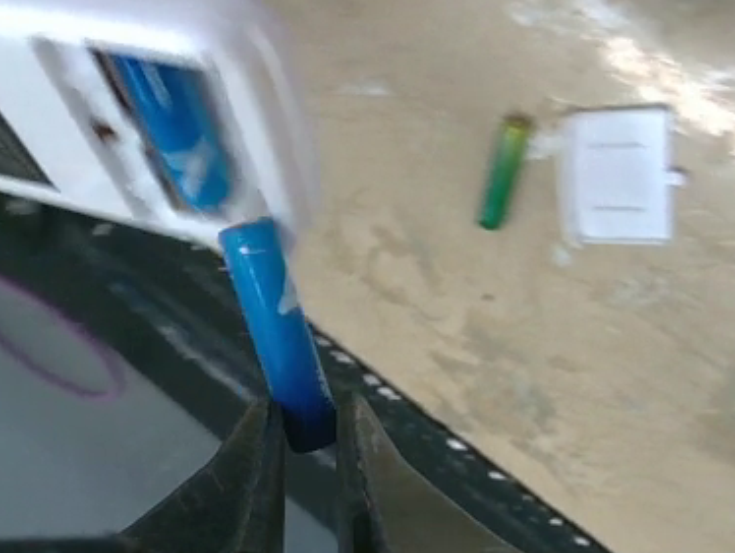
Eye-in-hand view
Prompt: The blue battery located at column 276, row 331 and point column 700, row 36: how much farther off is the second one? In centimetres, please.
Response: 12 centimeters.

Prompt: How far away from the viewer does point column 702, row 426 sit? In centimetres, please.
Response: 31 centimeters.

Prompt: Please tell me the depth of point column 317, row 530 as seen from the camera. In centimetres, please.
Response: 44 centimeters.

